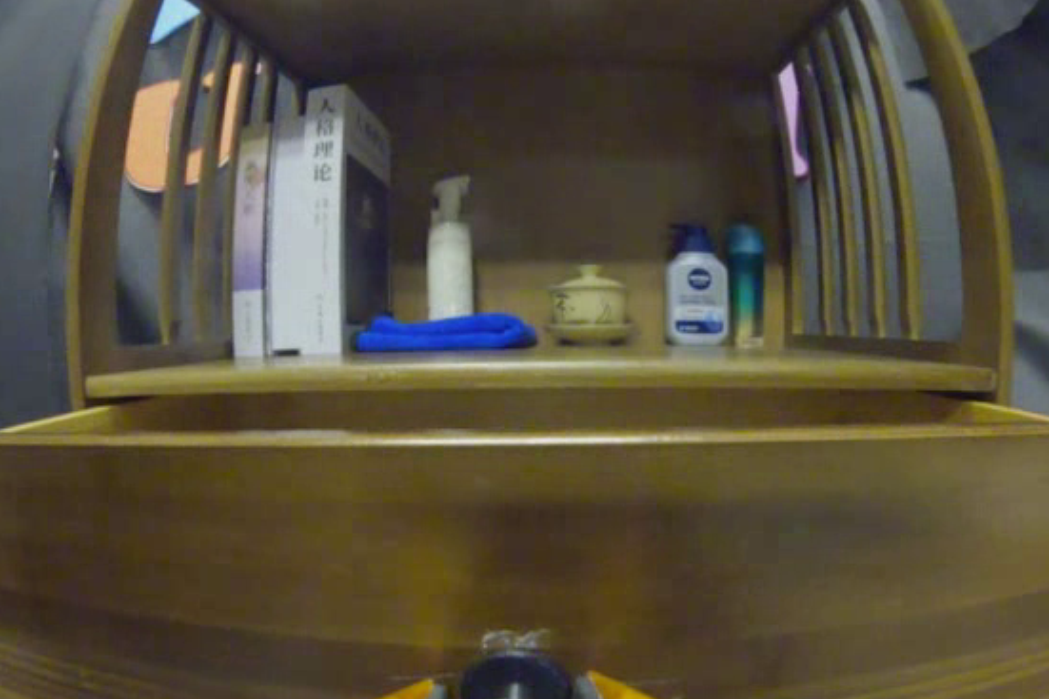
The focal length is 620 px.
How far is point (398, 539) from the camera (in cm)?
12.9
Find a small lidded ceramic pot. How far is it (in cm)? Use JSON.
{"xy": [591, 301], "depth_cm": 52.9}
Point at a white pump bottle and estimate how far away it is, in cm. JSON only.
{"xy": [450, 252], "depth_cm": 55.8}
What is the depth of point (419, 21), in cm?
42.9
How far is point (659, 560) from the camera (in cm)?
12.8
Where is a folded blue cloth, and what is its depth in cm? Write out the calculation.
Pixel: (444, 334)
Edges: (360, 334), (533, 331)
Apparent size = sqrt((533 - 360)^2 + (334 - 331)^2) = 173 px
True size: about 13.9 cm
Depth = focal length * true size / apparent size = 620 * 13.9 / 173 = 49.8 cm
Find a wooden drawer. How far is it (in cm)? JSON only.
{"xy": [534, 560], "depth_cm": 12.9}
